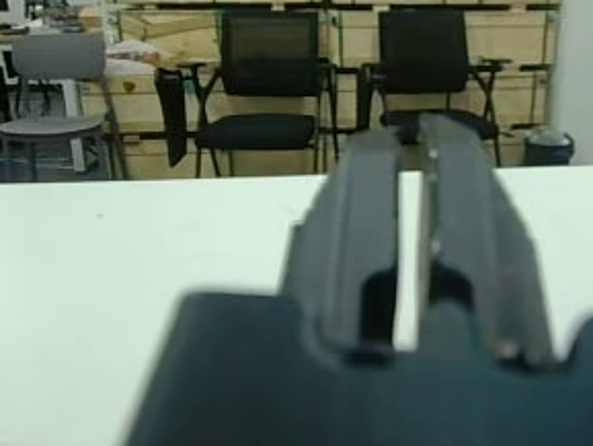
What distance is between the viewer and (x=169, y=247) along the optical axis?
490 millimetres

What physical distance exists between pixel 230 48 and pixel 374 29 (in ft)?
2.06

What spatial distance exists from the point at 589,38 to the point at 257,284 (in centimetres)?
241.2

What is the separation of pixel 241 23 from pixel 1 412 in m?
2.33

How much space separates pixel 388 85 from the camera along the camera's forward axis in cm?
245.8

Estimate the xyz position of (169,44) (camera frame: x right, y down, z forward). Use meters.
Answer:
(-0.544, -0.779, 2.729)

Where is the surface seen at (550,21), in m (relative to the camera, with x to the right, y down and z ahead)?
(1.120, -0.895, 2.509)

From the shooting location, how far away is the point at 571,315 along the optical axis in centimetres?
34.3

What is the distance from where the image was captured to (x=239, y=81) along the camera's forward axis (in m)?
2.51

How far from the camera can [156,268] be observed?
454 millimetres

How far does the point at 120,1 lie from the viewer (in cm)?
276.9

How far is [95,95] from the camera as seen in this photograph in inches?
107.64

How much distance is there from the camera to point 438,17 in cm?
243.7

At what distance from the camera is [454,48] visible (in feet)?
8.07

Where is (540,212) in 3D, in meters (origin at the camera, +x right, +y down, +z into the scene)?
(0.214, -0.008, 0.508)
